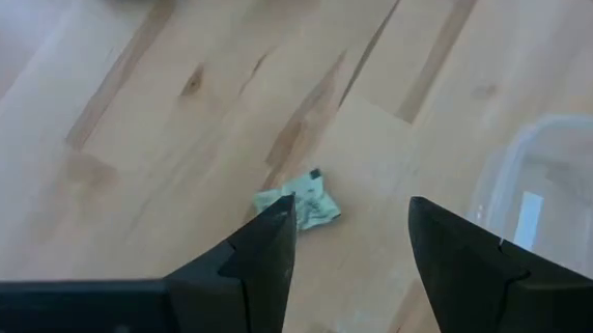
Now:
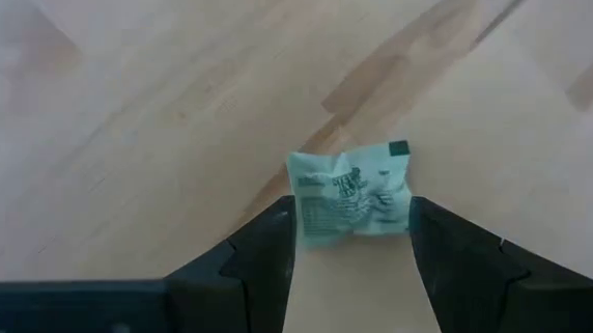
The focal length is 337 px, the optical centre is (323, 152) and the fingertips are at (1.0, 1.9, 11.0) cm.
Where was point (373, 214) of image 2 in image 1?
[310, 214]
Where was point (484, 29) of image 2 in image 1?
[343, 95]
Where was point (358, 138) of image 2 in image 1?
[290, 174]
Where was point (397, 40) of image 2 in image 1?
[297, 114]
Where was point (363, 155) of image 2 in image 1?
[296, 183]
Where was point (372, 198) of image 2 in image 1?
[307, 206]
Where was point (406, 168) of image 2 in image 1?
[323, 184]
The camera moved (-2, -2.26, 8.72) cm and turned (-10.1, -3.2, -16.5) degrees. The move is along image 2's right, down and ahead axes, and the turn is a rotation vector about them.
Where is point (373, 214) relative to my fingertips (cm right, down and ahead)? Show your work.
Same point in image 1: (310, 214)
Lens distortion: small
With the camera's turn undone = (310, 214) rotated by (10.1, 3.2, 16.5) degrees = (320, 151)
Parallax in y = 151 − 214 = -63 px
Pixels from centre = 151 − 152 = -1 px
Depth = (focal length × move down − pixels from centre × move ahead) ÷ parallax = (337 × (-2.26) − (-1) × 8.72) ÷ (-63) = (-761.62 − (-8.72)) ÷ (-63) = -752.9 ÷ (-63) = 12.0 cm
Right of the camera = (x − centre x) × depth ÷ focal length = (373 − 323) × 12.0 ÷ 337 = 1.8 cm
Down from the camera = (y − centre y) × depth ÷ focal length = (214 − 152) × 12.0 ÷ 337 = 2.2 cm
From the fingertips = (right, down, depth) − fingertips = (1.8, 2.2, 12.0) − (1.0, 1.9, 11.0) = (0.8, 0.3, 1.0) cm
Would closing now pinch that exact spot? maybe
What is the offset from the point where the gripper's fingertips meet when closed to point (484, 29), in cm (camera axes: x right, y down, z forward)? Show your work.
Same point in image 1: (343, 95)
Lens distortion: small
With the camera's turn undone = (343, 95) rotated by (10.1, 3.2, 16.5) degrees = (388, 43)
Parallax in x = 388 − 484 = -96 px
Pixels from centre = 388 − 323 = 65 px
Depth = (focal length × move right − pixels from centre × move ahead) ÷ parallax = (337 × (-2) − 65 × 8.72) ÷ (-96) = (-674 − 566.8) ÷ (-96) = -1240.8 ÷ (-96) = 12.9 cm
Right of the camera = (x − centre x) × depth ÷ focal length = (484 − 323) × 12.9 ÷ 337 = 6.2 cm
Down from the camera = (y − centre y) × depth ÷ focal length = (29 − 152) × 12.9 ÷ 337 = -4.7 cm
From the fingertips = (right, down, depth) − fingertips = (6.2, -4.7, 12.9) − (1.0, 1.9, 11.0) = (5.2, -6.6, 1.9) cm
Would closing now pinch that exact spot? no
